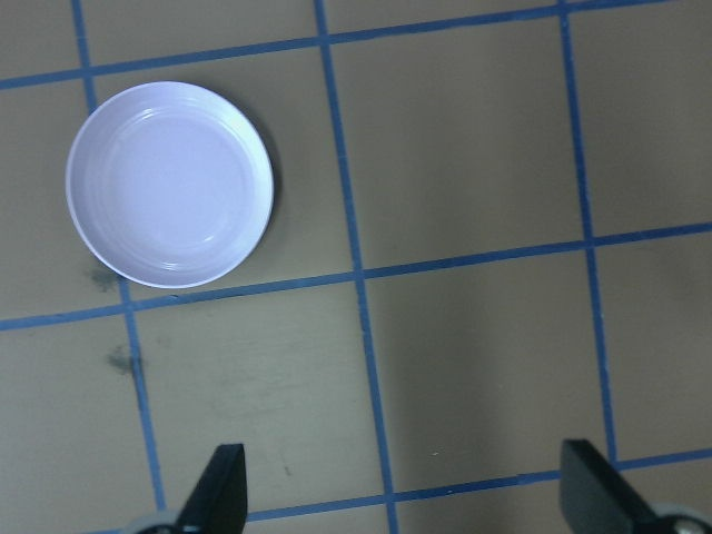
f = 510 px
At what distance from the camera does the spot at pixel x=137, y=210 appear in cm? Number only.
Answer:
51.5
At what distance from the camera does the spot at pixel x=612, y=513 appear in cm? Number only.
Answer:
11.4
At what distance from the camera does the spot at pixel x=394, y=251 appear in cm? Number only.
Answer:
52.5
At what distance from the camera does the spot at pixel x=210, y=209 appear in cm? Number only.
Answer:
51.6
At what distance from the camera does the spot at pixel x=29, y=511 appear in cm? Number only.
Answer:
53.6
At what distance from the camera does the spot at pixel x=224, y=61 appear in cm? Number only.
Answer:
51.2
